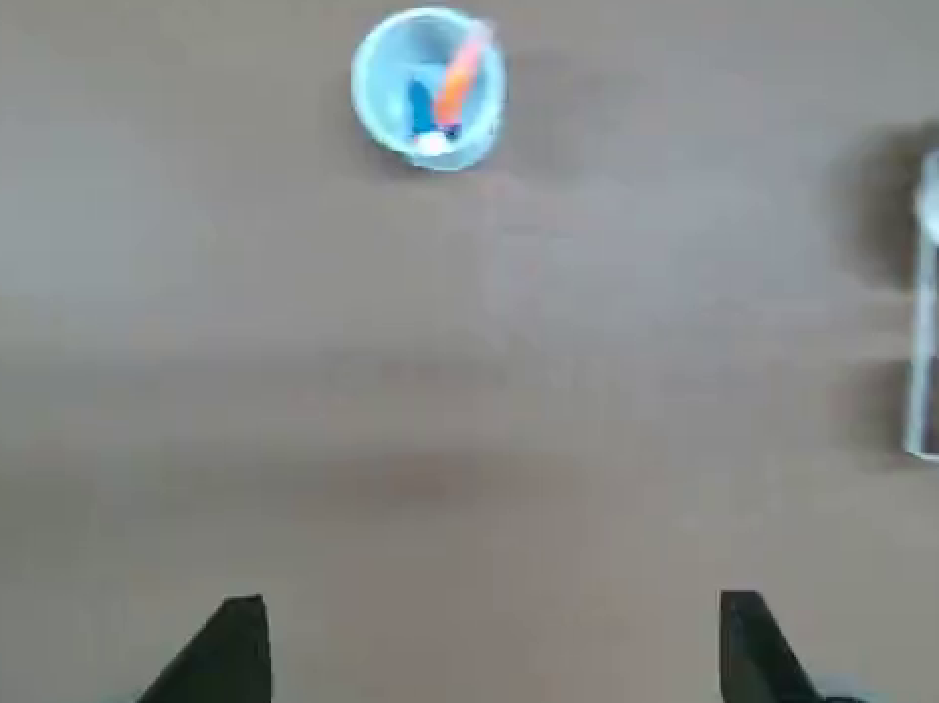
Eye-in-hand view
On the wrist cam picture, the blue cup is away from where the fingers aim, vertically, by 19.8cm up.
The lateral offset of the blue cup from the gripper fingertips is 8.0cm to the left.
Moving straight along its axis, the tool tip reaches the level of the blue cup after 37.6cm.
